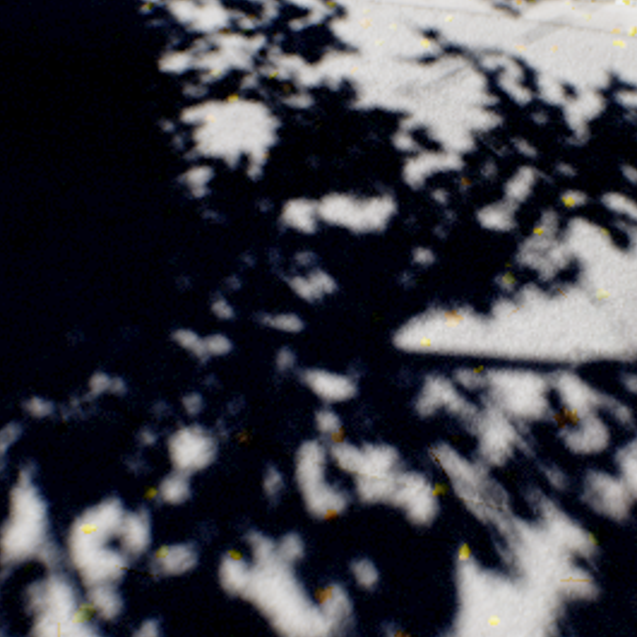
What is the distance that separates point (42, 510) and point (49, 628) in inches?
27.1

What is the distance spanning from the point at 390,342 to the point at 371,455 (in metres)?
0.78

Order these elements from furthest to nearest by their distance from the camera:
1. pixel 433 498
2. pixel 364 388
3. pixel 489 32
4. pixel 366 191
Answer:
pixel 489 32
pixel 366 191
pixel 364 388
pixel 433 498

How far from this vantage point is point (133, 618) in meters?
4.37

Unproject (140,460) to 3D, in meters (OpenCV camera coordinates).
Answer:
(-1.01, 0.84, 4.91)

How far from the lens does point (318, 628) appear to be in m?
4.10

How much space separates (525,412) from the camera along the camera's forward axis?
448cm

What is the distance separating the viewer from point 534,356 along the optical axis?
4.68 m

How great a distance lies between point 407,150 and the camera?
5937 millimetres

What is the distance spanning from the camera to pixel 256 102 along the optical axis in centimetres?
662

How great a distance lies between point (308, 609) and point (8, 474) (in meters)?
2.07

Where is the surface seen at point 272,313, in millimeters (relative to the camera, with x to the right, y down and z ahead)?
(-264, -39, 5313)

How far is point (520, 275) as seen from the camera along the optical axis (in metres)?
5.04

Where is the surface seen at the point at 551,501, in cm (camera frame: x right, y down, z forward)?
(131, 102, 415)

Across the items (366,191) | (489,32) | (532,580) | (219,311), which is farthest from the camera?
(489,32)

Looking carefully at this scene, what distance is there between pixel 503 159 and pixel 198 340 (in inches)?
101

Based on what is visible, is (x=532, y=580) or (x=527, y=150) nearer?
(x=532, y=580)

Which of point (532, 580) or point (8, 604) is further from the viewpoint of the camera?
point (8, 604)

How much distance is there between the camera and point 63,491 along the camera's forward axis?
491cm

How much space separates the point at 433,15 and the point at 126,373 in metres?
4.15

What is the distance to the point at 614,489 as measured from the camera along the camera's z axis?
13.5ft

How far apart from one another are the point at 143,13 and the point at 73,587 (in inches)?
213
